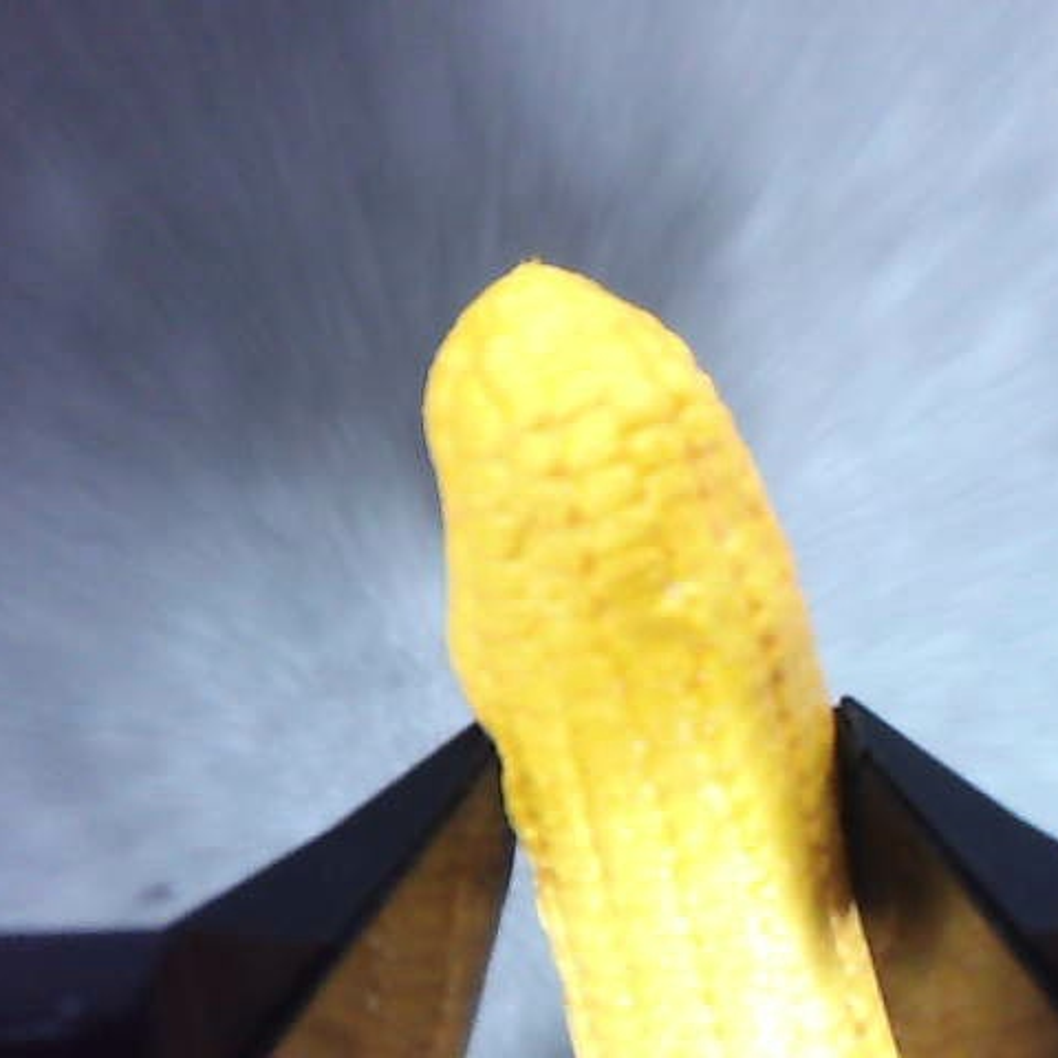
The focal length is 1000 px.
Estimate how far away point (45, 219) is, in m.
0.143
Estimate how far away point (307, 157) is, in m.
0.152
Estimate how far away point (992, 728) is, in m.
0.218
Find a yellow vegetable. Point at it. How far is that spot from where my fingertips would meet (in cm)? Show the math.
Where the fingertips would meet: pixel (677, 732), depth ~ 13.3 cm
Yellow vegetable: pixel (633, 655), depth ~ 10.6 cm
Forward = object depth - fingertip depth = 10.6 - 13.3 = -2.7 cm
Right of the fingertips ~ -0.5 cm
Down from the fingertips ~ -1.4 cm
Total distance = sqrt(forward**2 + right**2 + down**2) = sqrt((-2.7)**2 + (-0.5)**2 + (-1.4)**2) = 3.1 cm
